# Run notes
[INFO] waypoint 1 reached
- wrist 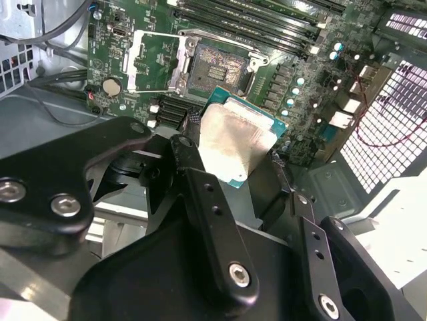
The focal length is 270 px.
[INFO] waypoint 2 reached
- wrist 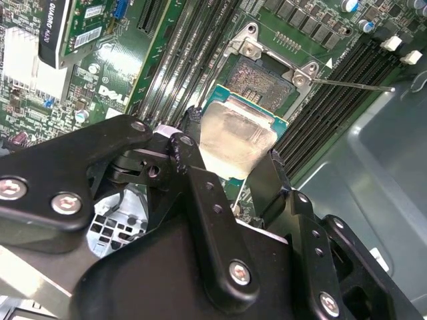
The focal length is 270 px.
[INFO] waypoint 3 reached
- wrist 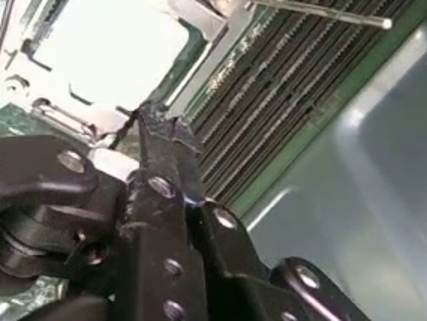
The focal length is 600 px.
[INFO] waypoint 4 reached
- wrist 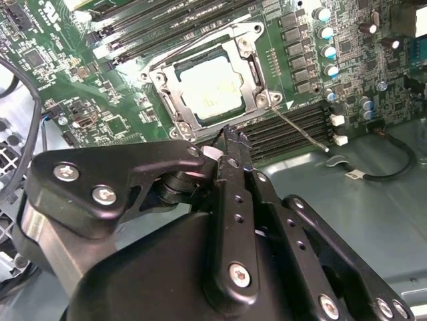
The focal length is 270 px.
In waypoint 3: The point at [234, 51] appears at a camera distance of 225 mm.
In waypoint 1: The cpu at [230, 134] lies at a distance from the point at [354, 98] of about 212 mm.
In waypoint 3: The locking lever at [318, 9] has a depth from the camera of 220 mm.
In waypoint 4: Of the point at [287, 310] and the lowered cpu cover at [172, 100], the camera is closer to the point at [287, 310].
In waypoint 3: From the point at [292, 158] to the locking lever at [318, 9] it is 62 mm.
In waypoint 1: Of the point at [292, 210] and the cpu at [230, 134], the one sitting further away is the cpu at [230, 134].
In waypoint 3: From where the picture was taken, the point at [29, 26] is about 207 mm away.
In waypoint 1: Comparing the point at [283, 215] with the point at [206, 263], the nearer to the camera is the point at [206, 263].
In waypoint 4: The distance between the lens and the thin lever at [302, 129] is 232 mm.
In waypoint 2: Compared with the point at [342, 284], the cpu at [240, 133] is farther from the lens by 47 mm.
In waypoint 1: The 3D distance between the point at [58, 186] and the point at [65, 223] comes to 11 mm.
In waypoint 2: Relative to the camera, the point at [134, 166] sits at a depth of 103 mm.
